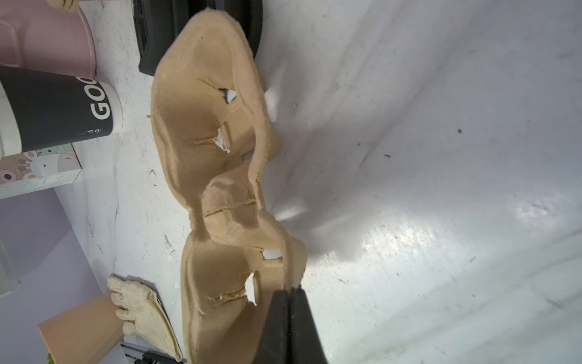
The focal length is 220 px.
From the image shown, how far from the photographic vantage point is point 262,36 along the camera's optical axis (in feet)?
0.480

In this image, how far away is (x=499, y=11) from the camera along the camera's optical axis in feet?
0.292

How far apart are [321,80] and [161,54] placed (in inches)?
4.70

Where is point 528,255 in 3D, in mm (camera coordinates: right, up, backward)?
(112, -32, -105)

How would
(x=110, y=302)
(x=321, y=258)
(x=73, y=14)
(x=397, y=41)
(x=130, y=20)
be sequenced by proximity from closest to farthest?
(x=397, y=41)
(x=321, y=258)
(x=130, y=20)
(x=73, y=14)
(x=110, y=302)

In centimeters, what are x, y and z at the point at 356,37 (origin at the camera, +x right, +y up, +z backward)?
(3.5, 7.3, -11.8)

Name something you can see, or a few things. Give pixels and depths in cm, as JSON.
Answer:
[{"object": "cup carrier", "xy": [216, 139], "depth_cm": 17.3}]

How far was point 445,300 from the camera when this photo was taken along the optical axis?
5.13 inches

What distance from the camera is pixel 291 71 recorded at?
0.467 ft

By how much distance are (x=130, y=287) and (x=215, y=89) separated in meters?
0.431

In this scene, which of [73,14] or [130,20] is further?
[73,14]

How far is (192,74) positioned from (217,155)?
0.175ft

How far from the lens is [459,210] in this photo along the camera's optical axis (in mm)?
115

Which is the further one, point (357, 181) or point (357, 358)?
point (357, 358)

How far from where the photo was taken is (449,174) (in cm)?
11.3

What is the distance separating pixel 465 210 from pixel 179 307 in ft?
1.267

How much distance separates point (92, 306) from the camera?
483 mm

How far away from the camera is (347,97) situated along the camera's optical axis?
5.07 inches
